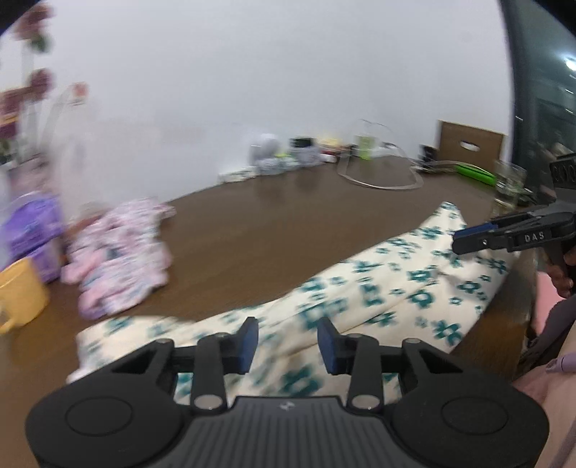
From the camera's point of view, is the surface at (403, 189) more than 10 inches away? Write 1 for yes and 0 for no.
1

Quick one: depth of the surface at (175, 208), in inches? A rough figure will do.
It's about 24 inches away.

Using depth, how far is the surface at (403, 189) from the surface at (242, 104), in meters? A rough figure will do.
Close to 0.54 meters.

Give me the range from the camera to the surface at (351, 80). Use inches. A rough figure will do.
The depth is 36 inches.

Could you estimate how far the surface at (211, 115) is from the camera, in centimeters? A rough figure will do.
It's about 68 centimeters away.

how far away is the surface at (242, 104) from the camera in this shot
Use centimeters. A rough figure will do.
Close to 72 centimeters.

